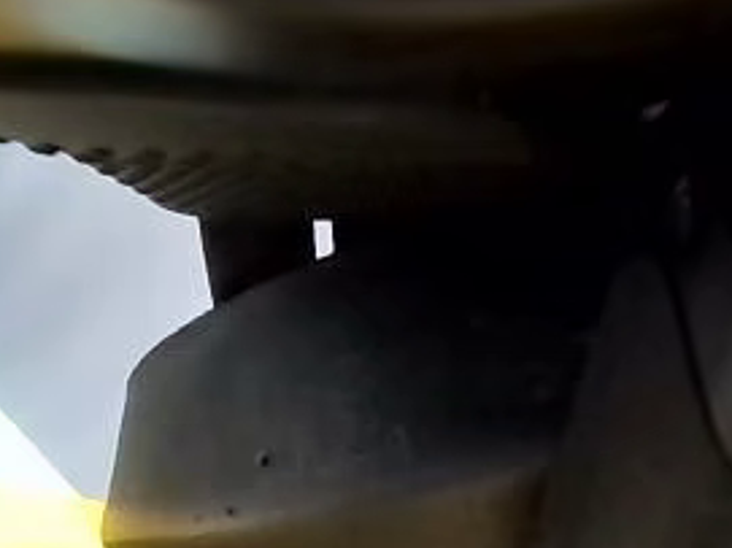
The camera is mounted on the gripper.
**Question:** Find how much deeper pixel 141,390 is than pixel 379,543 in this image. I need it in mm. Leave out the unit.
**Answer:** 29

**Question:** Which is the far one, pixel 376,503 or pixel 722,473?
**Answer:** pixel 376,503

**Question:** the camera and pixel 600,344 more than 34 mm apart? (yes/no)
**Answer:** yes

**Question:** How far from the camera would you say pixel 371,211 is (mm)? Leave out the unit.
**Answer:** 78

